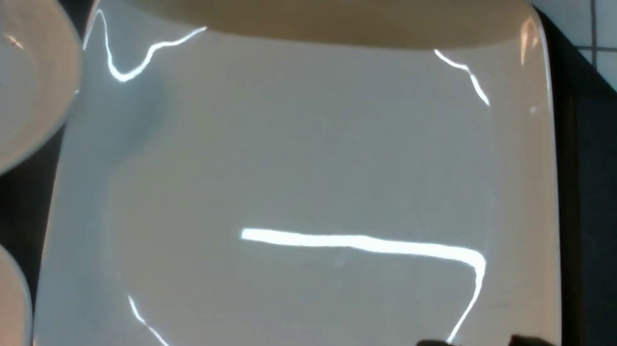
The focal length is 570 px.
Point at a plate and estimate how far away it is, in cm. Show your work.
Location: (299, 186)
Opposite edges: (48, 224), (558, 224)
Size in the image = 558 - 48 = 510 px
Real size ≈ 24.8 cm
Distance from the camera = focal length · real size / size in the image = 570 · 24.8 / 510 = 27.7 cm
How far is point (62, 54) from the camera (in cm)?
28.6
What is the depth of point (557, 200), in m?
0.276
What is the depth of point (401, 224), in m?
0.286
